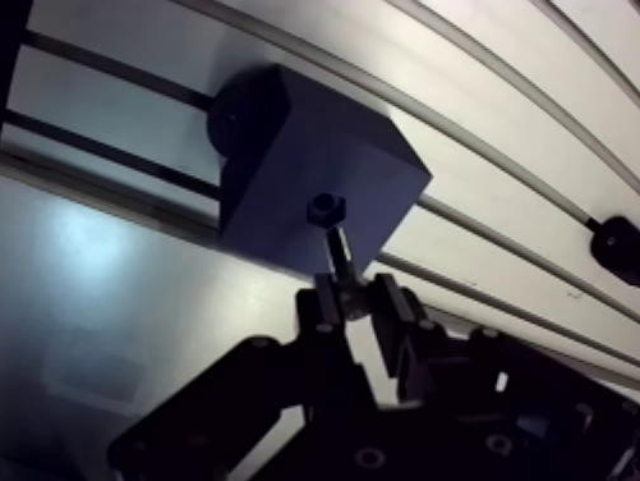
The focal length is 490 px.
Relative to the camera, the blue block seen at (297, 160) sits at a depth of 21 centimeters.
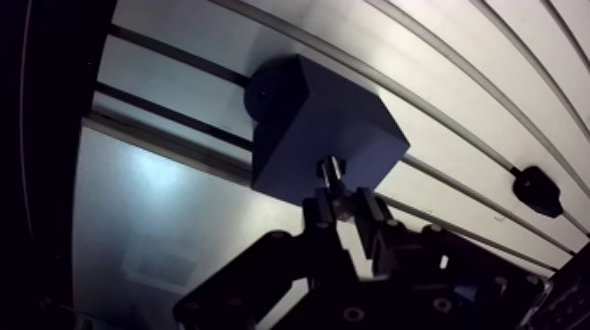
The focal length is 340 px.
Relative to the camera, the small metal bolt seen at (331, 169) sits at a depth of 19 centimeters.
